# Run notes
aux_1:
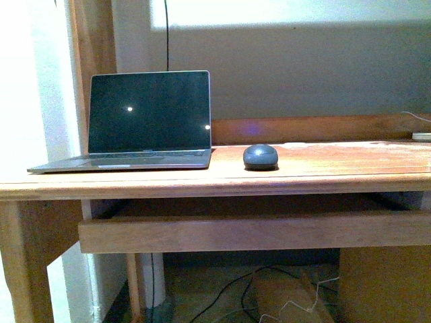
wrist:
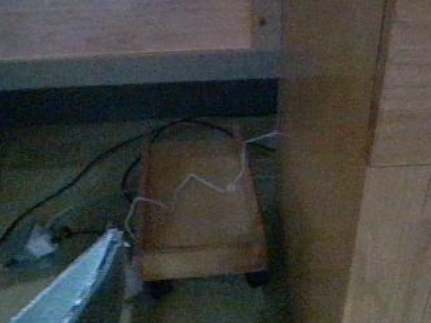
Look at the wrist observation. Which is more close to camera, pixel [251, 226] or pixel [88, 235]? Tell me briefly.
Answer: Pixel [251, 226] is nearer.
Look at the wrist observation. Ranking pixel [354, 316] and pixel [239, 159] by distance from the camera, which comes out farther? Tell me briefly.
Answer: It's pixel [239, 159].
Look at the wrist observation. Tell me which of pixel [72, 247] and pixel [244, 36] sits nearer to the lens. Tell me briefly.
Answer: I'd say pixel [244, 36].
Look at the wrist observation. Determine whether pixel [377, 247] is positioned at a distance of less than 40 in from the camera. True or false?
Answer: True.
